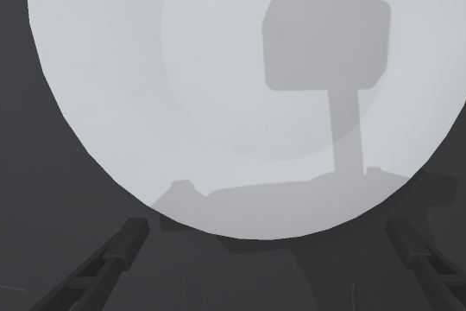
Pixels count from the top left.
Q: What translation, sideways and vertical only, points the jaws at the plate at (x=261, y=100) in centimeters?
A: Needs 0.3 centimeters left and 3.4 centimeters up to point at the plate at (x=261, y=100).
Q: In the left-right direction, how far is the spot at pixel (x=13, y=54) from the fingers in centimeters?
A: It comes to 11.4 centimeters left.
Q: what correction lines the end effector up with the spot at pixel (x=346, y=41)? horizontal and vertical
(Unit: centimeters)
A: Correction is 4.2 centimeters right and 6.3 centimeters up.
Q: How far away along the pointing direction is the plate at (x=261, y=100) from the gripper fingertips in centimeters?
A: 5.9 centimeters.
